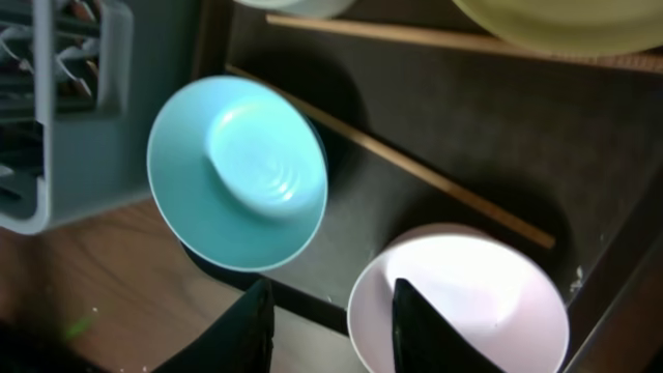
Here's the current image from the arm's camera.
[request] what in-plane offset gets the end effector aligned with the yellow plate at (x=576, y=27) in the wrist cam view
[reply] Right by 13.0cm / up by 7.4cm.
[request] Question for the scene: gripper goes 30cm ahead in its facing direction — is the yellow plate still beyond it? Reply YES or NO.
[reply] NO.
